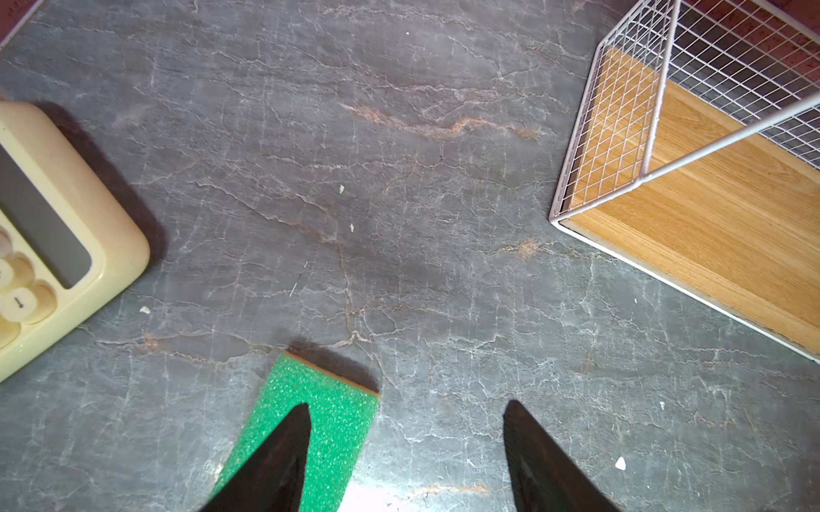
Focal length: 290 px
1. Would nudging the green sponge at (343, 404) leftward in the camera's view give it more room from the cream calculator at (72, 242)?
no
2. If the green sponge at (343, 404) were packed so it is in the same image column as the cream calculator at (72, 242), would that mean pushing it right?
no
